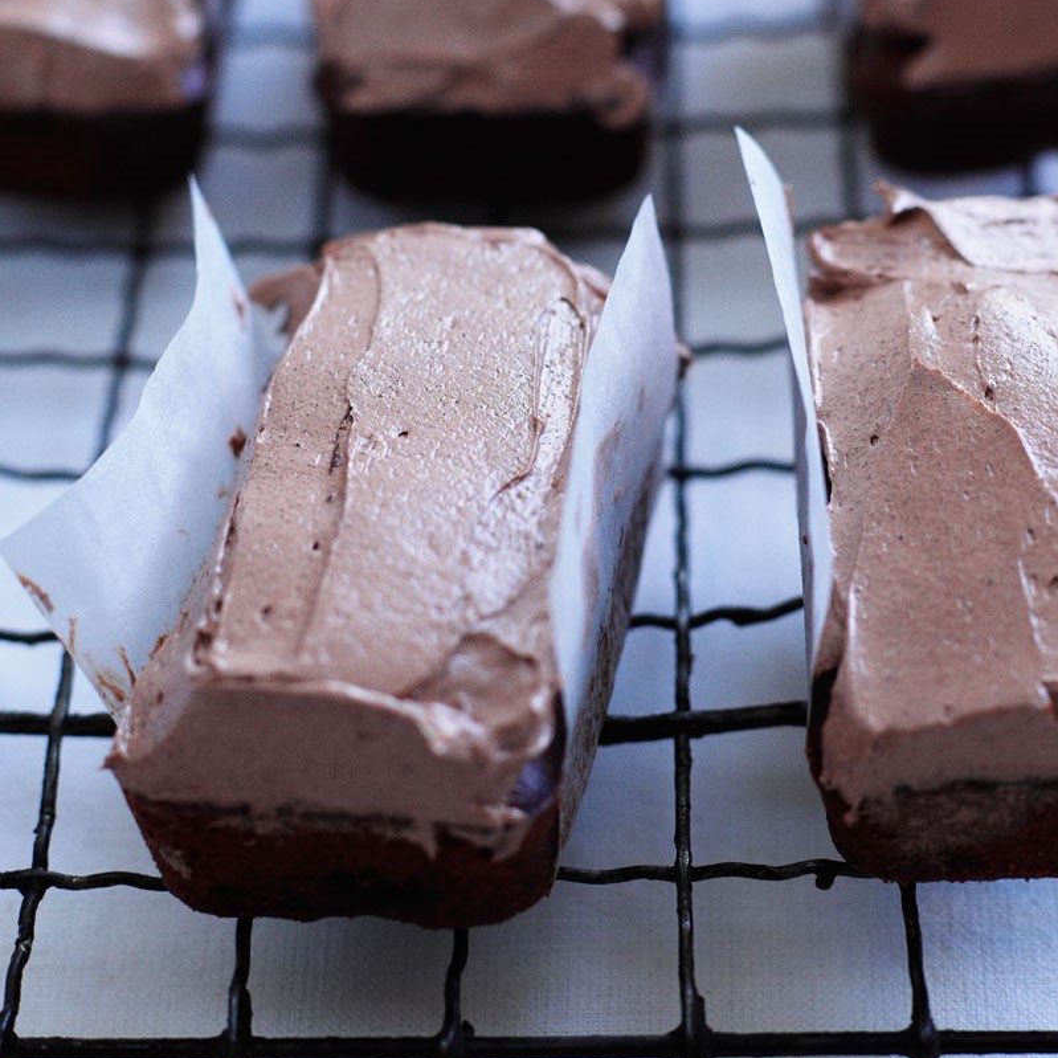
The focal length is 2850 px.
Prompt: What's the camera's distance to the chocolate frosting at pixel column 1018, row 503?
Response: Around 36.4 cm.

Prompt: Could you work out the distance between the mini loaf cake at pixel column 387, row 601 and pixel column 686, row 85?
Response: roughly 17.5 cm

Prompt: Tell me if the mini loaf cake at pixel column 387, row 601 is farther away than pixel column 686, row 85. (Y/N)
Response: N.

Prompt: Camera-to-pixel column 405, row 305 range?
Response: It's roughly 39.0 cm from the lens.

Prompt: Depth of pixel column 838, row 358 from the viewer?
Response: It's roughly 38.7 cm from the lens.

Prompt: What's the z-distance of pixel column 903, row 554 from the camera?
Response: It's roughly 36.2 cm from the lens.

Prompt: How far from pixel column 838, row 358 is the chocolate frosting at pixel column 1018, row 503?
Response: That's roughly 3.7 cm.

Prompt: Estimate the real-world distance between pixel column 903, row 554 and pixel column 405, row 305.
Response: approx 7.9 cm

